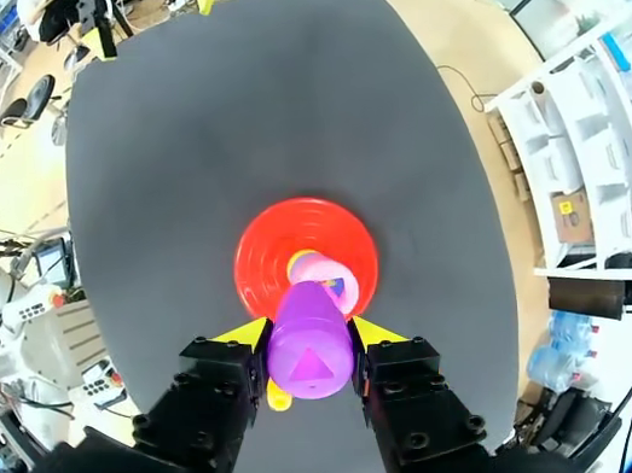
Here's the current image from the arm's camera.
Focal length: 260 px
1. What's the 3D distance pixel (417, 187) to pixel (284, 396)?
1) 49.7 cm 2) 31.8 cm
2) 31.8 cm
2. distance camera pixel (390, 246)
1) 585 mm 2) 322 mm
2) 322 mm
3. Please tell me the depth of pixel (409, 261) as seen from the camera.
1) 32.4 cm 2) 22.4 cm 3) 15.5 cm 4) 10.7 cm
1) 32.4 cm
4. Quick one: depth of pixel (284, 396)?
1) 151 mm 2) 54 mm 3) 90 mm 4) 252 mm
4) 252 mm
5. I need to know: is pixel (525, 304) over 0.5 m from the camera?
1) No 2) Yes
2) Yes
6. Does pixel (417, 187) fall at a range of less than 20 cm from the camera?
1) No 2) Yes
1) No
